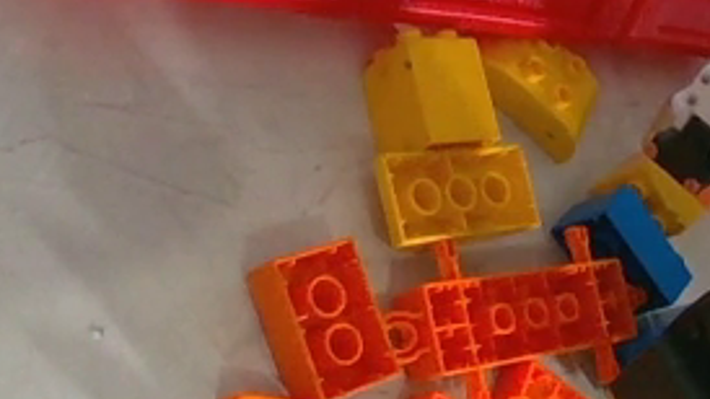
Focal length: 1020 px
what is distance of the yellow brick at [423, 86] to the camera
Approximately 350 millimetres
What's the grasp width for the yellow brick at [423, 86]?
Approximately 43 millimetres
